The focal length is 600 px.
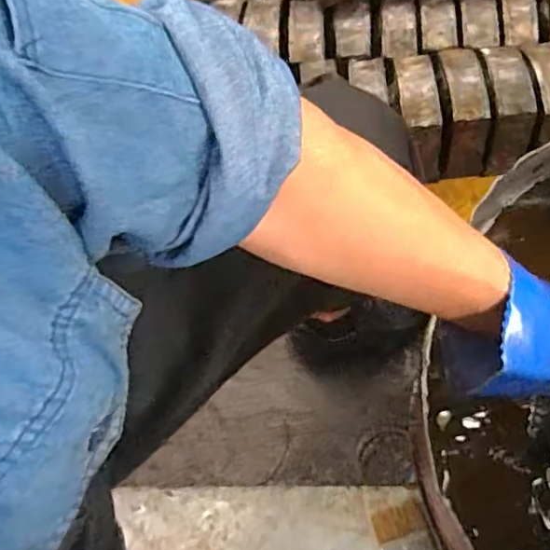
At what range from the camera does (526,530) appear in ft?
1.66

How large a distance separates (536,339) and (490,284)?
4.6 cm

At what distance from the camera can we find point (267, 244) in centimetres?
35.4

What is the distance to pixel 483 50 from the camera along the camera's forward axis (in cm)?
98.0

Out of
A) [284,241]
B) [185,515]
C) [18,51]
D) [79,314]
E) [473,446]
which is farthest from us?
[185,515]

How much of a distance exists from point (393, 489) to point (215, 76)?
2.278ft

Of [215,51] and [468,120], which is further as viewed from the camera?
[468,120]

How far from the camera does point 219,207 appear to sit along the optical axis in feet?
0.95

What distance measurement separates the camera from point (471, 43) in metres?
1.01

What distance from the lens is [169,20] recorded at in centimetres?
27.8

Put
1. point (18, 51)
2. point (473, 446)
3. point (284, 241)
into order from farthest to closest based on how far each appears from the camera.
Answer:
point (473, 446), point (284, 241), point (18, 51)

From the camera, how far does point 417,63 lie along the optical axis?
0.97 meters

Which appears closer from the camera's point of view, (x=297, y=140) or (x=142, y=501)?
(x=297, y=140)

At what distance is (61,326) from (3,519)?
3.20 inches

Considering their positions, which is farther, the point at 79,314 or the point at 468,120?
the point at 468,120

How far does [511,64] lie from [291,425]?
68.8 cm

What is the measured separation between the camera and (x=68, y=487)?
0.29 metres

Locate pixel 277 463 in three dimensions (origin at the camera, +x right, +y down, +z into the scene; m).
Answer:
(0.011, 0.269, 0.878)

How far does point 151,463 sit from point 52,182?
2.433 feet

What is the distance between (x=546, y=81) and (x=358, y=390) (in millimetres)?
595

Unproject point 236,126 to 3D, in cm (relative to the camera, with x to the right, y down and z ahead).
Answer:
(-1.5, -6.7, 27.4)

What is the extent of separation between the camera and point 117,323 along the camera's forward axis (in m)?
0.30

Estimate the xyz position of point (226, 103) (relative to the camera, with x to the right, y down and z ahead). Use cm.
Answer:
(-2.0, -7.7, 27.3)
